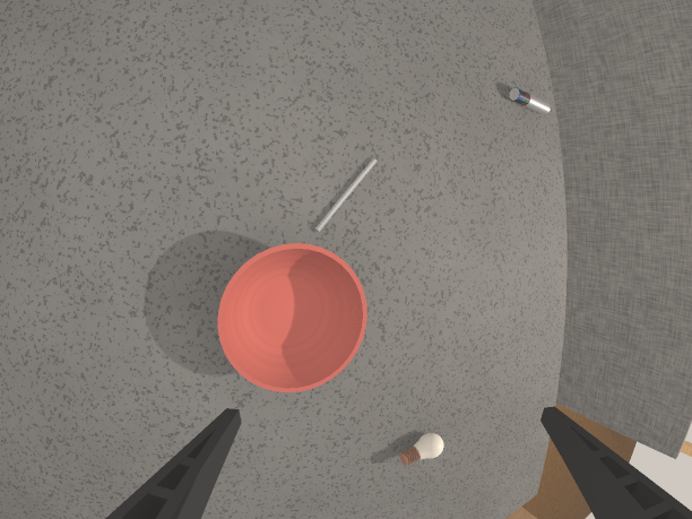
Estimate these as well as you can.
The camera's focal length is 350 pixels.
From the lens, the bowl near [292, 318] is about 224 mm away.
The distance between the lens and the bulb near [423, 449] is 266 mm.
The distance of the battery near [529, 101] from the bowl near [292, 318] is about 286 mm.
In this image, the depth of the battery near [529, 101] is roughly 275 mm.
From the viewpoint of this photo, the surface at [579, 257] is 556 mm away.
